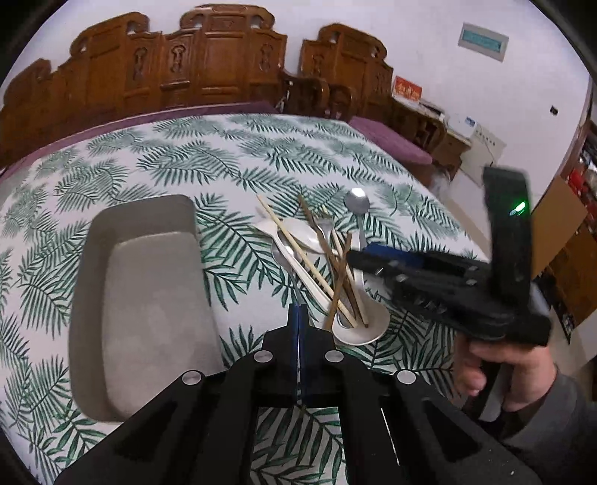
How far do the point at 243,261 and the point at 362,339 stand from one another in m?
0.15

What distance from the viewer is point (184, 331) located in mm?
179

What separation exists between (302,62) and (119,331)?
1.49 m

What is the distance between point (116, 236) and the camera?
206 mm

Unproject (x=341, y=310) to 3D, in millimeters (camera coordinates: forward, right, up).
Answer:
(221, 43, -57)

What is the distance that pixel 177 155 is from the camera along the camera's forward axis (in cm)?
37.0

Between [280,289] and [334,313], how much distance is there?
60 millimetres

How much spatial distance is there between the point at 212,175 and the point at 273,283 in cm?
22.2

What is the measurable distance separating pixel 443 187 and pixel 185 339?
1.95 meters

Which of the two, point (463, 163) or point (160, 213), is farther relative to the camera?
point (463, 163)

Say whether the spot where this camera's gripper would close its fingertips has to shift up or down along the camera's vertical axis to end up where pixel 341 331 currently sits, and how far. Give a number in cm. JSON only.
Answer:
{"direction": "down", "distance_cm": 4.1}

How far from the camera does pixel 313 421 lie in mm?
152

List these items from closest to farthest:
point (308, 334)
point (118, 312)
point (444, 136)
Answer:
point (308, 334), point (118, 312), point (444, 136)

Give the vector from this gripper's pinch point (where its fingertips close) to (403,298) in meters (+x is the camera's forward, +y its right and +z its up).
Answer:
(0.011, 0.071, 0.005)

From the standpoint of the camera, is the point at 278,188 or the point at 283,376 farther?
the point at 278,188

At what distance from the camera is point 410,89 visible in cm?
126.9

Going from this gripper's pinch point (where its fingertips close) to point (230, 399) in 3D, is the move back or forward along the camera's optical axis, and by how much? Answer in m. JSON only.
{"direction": "back", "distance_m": 0.071}

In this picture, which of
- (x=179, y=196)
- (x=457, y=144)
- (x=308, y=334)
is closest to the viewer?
(x=308, y=334)

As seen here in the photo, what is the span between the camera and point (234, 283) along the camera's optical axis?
0.23 metres

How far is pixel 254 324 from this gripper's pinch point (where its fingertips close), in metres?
0.09

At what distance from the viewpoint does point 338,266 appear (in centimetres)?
25.5

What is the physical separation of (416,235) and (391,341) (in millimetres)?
206

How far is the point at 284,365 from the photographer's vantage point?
8.3 cm

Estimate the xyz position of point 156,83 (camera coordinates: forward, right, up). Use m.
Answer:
(0.774, -0.739, 0.891)

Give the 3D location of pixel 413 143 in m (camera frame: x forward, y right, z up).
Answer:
(1.211, 0.734, 0.709)

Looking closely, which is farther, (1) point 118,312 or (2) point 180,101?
(2) point 180,101

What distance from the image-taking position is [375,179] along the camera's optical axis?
448 millimetres
